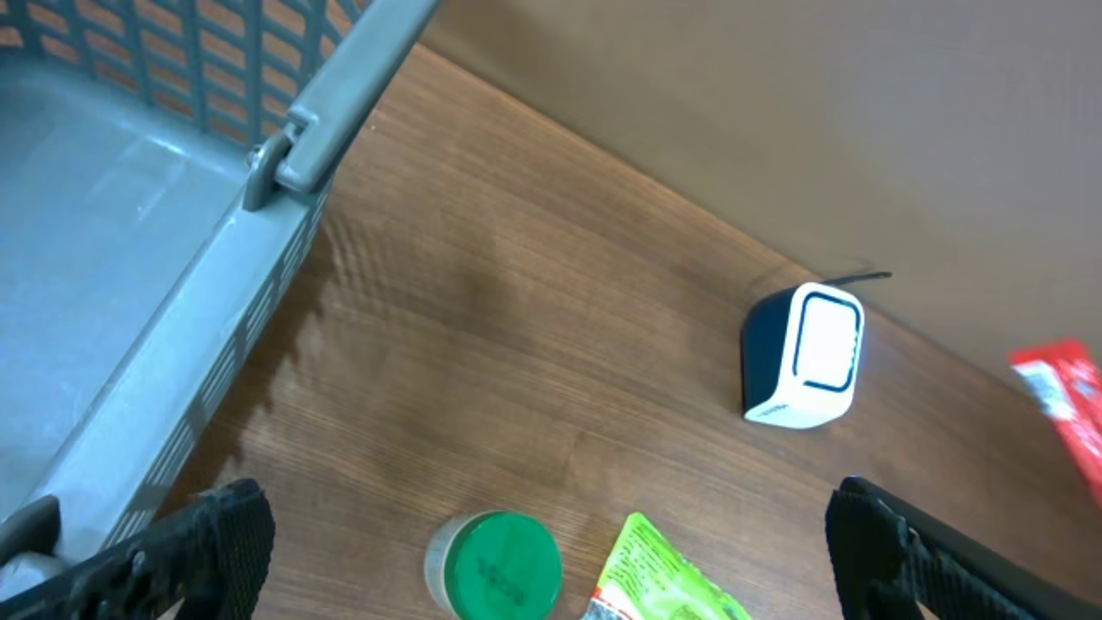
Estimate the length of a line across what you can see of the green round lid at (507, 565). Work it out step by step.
Actual span ≈ 6.8 cm
Edge pixels: (445, 565), (560, 565)
Apparent span = 560 - 445 = 115 px
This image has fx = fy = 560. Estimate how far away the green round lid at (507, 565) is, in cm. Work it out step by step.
Depth = focal length × actual span / apparent span = 560 × 6.8 / 115 = 33.1 cm
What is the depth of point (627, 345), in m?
0.503
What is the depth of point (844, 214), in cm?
54.7
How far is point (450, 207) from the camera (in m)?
0.479
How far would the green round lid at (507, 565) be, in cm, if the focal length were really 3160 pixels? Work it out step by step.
Depth = focal length × actual span / apparent span = 3160 × 6.8 / 115 = 186.9 cm
